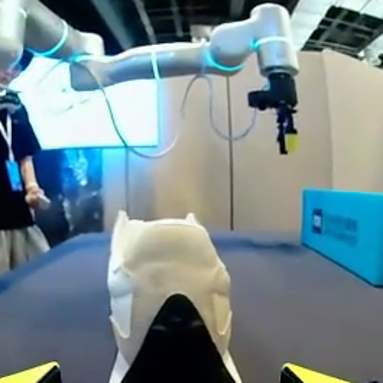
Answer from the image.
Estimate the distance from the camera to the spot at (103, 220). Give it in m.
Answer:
From where the picture was taken, the spot at (103, 220) is about 2.18 meters away.
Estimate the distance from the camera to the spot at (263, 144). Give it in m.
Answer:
From where the picture was taken, the spot at (263, 144) is about 1.95 meters away.
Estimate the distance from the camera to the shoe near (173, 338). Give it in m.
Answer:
From where the picture was taken, the shoe near (173, 338) is about 0.14 meters away.
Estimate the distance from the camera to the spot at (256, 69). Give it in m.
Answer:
From where the picture was taken, the spot at (256, 69) is about 1.96 meters away.
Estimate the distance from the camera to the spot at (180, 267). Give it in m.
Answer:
From where the picture was taken, the spot at (180, 267) is about 0.15 meters away.
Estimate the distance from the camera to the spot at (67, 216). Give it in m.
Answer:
From where the picture was taken, the spot at (67, 216) is about 2.22 meters away.
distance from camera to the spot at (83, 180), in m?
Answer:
The photo places the spot at (83, 180) at a depth of 2.21 meters.
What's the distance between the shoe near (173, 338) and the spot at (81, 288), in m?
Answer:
The actual distance between the shoe near (173, 338) and the spot at (81, 288) is close to 0.32 meters.
